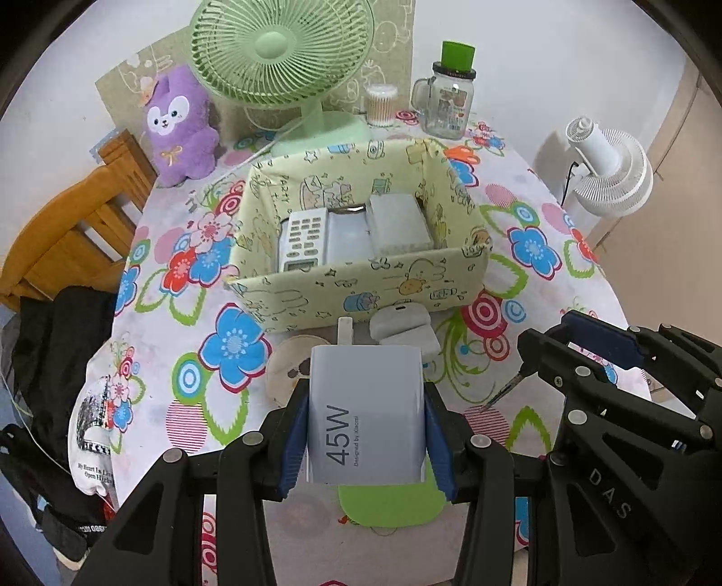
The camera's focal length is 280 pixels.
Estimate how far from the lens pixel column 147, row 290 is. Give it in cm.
29.3 centimeters

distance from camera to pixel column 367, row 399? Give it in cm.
9.9 centimeters

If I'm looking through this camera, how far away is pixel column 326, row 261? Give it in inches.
10.8 inches

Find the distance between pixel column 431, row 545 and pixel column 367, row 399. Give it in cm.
20.0 centimeters

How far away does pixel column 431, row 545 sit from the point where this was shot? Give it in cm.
17.8 centimeters

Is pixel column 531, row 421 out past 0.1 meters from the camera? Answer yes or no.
Yes

